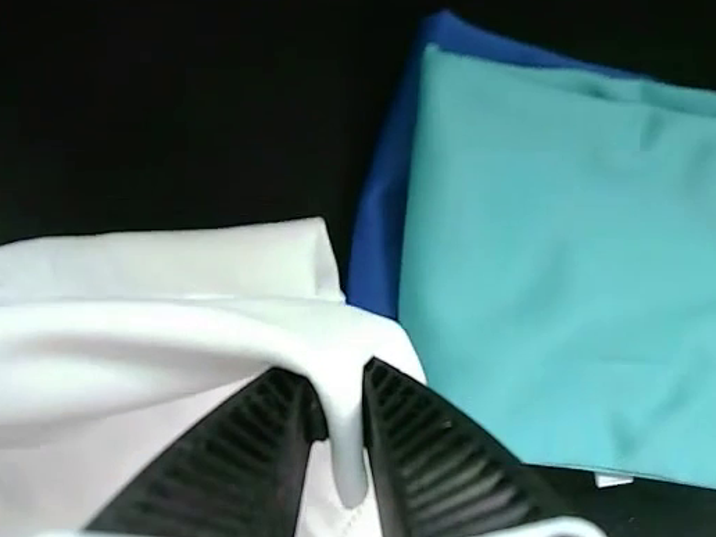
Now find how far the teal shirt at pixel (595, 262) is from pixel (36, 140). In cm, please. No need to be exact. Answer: Roughly 22 centimeters in a straight line.
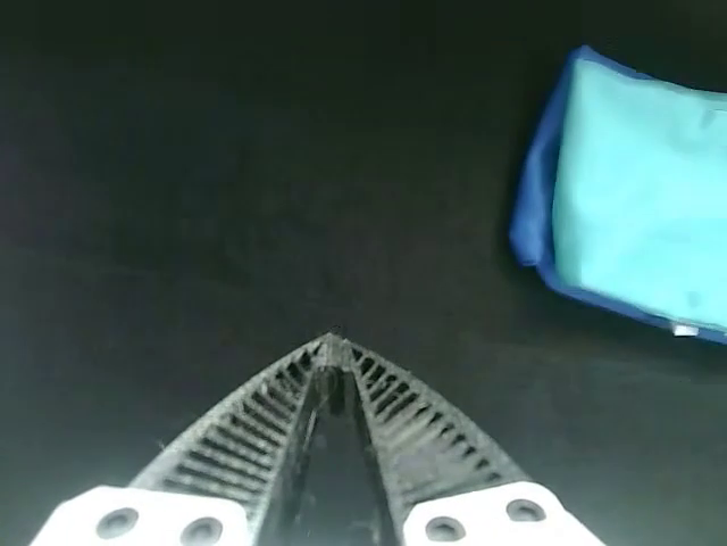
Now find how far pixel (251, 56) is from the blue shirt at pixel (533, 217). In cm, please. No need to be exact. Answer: Roughly 23 centimeters in a straight line.
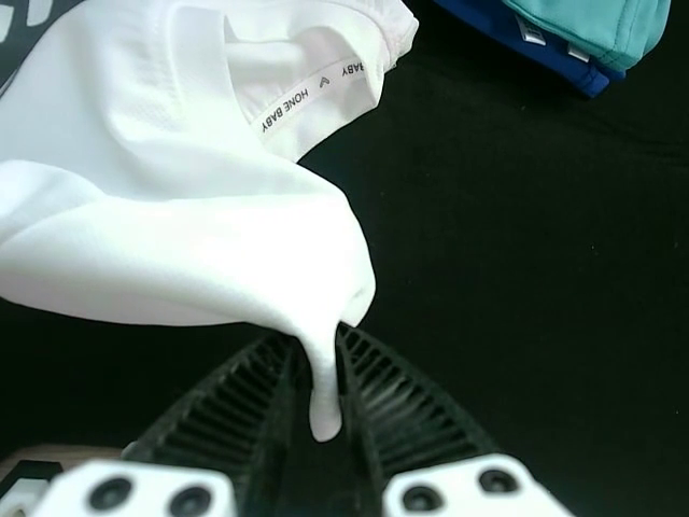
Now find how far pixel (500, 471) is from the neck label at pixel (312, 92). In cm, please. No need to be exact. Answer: Roughly 17 centimeters in a straight line.
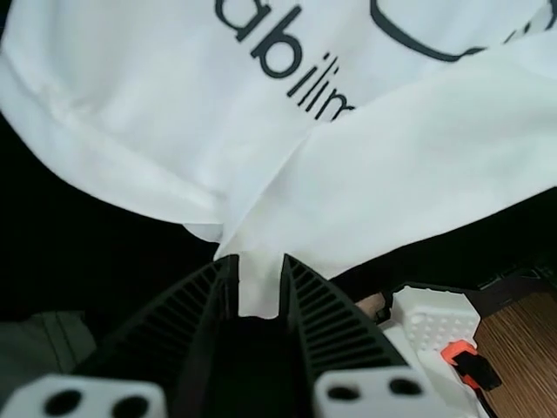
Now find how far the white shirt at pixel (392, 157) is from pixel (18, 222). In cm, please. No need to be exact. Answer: Roughly 16 centimeters in a straight line.
